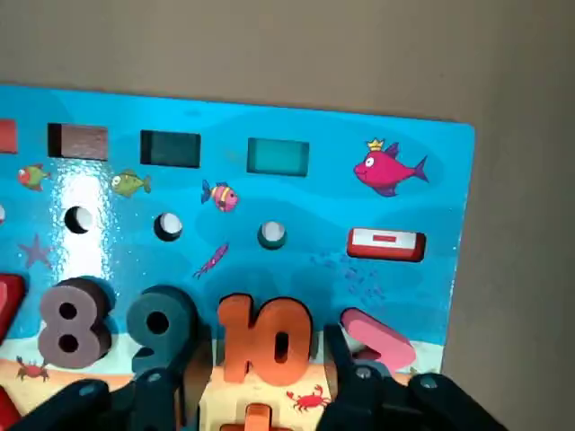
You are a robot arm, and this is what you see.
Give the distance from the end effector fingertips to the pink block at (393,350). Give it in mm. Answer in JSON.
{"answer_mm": 55}
